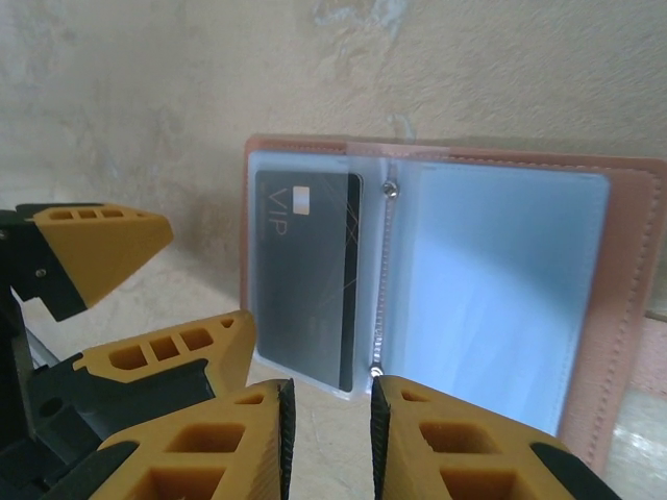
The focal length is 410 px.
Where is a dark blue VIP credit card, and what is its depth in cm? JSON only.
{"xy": [306, 210], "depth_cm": 16.3}
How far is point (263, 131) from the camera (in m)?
0.189
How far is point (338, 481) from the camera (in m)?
0.197
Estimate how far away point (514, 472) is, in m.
0.057
